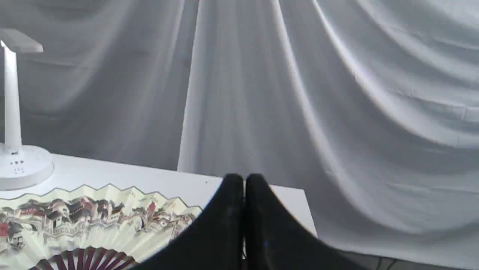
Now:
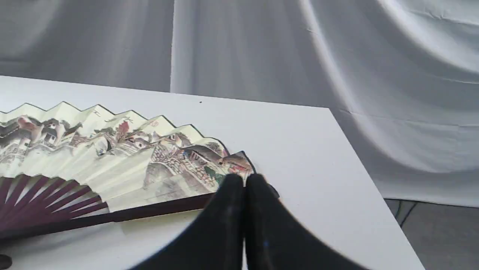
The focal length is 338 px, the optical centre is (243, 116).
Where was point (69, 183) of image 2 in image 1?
[120, 254]
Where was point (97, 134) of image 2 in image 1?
[134, 212]
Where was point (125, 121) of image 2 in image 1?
[152, 202]
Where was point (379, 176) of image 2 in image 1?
[360, 231]
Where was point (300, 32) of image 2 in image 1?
[291, 105]
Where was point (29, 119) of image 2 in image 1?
[87, 199]
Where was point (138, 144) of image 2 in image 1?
[162, 222]
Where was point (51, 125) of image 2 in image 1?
[103, 205]
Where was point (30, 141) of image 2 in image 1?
[90, 218]
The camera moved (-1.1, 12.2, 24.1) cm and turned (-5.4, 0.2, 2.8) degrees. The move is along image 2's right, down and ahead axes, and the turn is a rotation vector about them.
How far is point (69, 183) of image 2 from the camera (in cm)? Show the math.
Match in image 1: (120, 254)
Lens distortion: small
With the camera's turn undone = (120, 254) rotated by (5.4, -0.2, -2.8) degrees = (129, 224)
Shift in x = 129 - 69 = 60 px
Pixels from centre = 129 - 243 = -114 px
Depth = (focal length * move right - pixels from centre * move ahead) / shift = (338 * (-1.1) - (-114) * 24.1) / 60 = (-371.8 - (-2747.4)) / 60 = 2375.6 / 60 = 39.6 cm
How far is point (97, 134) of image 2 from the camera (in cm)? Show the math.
Match in image 1: (134, 212)
Lens distortion: small
With the camera's turn undone = (134, 212) rotated by (5.4, -0.2, -2.8) degrees = (139, 184)
Shift in y = 184 - 134 = 50 px
Pixels from centre = 184 - 116 = 68 px
Depth = (focal length * move down - pixels from centre * move ahead) / shift = (338 * 12.2 - 68 * 24.1) / 50 = (4123.6 - 1638.8) / 50 = 2484.8 / 50 = 49.7 cm
